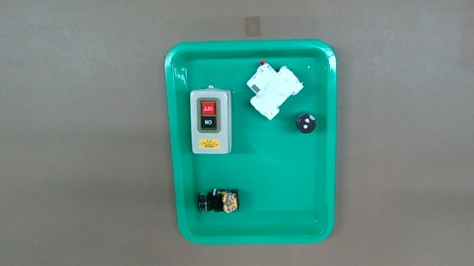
Measured from the camera, the green tray is 54.2 centimetres away.
The width of the green tray is 26.6 centimetres.
